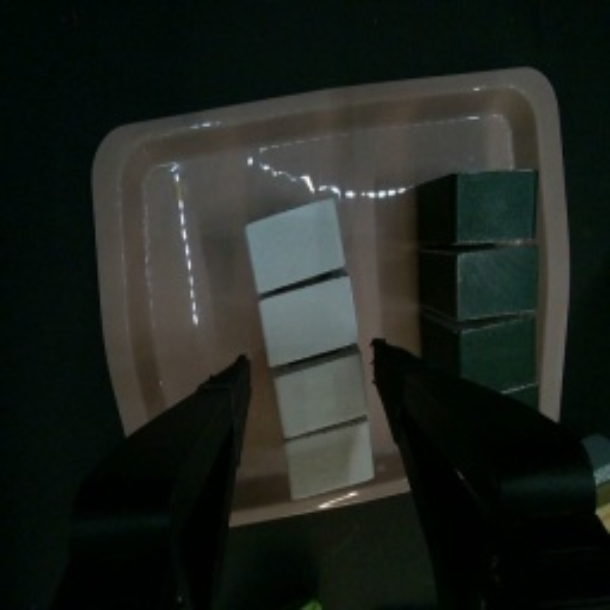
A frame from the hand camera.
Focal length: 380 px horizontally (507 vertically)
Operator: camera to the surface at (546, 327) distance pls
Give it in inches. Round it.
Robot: 7 in
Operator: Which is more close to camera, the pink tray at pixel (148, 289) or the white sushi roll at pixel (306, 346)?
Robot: the white sushi roll
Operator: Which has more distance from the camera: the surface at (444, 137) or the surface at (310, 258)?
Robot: the surface at (444, 137)
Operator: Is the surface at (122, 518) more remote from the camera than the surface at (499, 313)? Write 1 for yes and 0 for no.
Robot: 0
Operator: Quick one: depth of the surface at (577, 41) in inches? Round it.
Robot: 7 in
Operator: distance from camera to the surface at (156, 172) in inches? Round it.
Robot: 6 in
